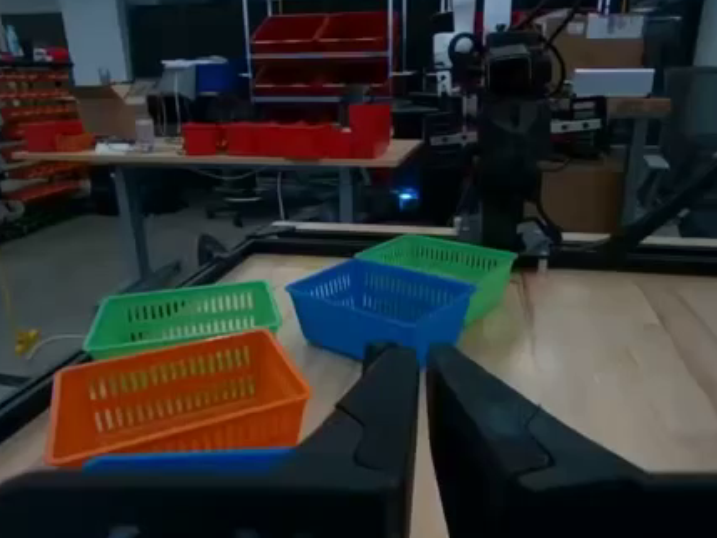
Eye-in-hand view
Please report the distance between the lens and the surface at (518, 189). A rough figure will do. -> roughly 28 inches
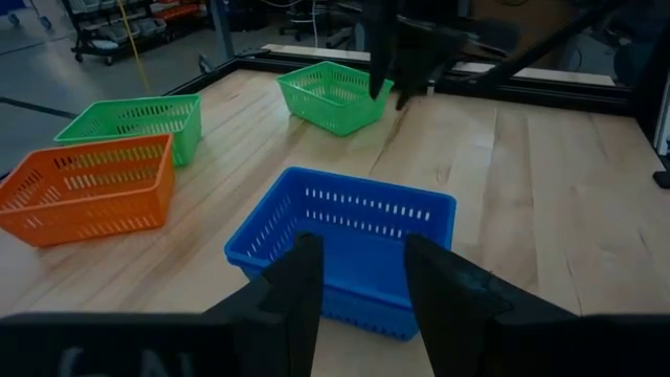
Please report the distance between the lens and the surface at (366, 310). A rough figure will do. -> roughly 9 inches
